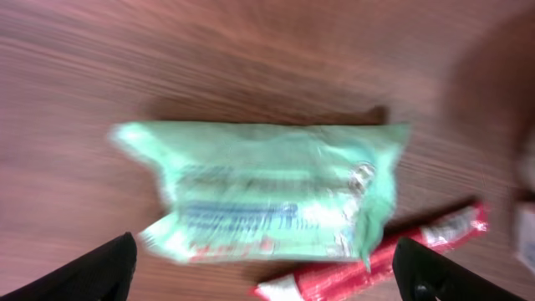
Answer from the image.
For a loop over y counting down from height-1 in top-left-origin pixel coordinates, which is reached first, the red stick packet at (326, 281) or the green package at (277, 191)? -> the red stick packet
If the gripper ignored the item closer to the image's bottom edge, which of the green package at (277, 191) or the red stick packet at (326, 281) would it pick? -> the green package
